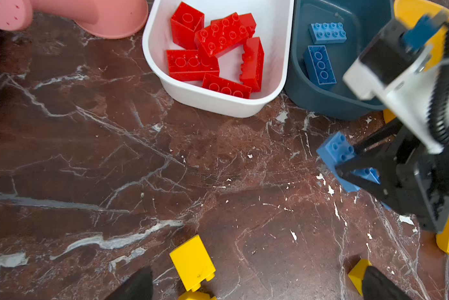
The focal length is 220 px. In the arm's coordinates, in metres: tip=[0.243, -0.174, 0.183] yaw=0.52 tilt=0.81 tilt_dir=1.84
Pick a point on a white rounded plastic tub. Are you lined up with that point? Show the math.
White rounded plastic tub: pixel (213, 101)
Going straight down, the gripper lands at: (216, 251)
Error right in the picture: about -0.016 m
Error up in the picture: about 0.152 m
Picture right, in the arm's axes = (cos(yaw), sin(yaw)) = (cos(0.52), sin(0.52)) = (0.868, 0.497)
Picture up, in the arm's axes = (-sin(yaw), cos(yaw)) = (-0.497, 0.868)
Move = error right * picture right + error up * picture up = -0.016 * (0.868, 0.497) + 0.152 * (-0.497, 0.868) = (-0.089, 0.124) m
Target = tip + move = (0.243, -0.174) + (-0.089, 0.124) = (0.154, -0.050) m
Distance to move = sqrt((-0.089)^2 + 0.124^2) = 0.153 m
Lined up (within 0.02 m)? 0.153 >= 0.02, so no
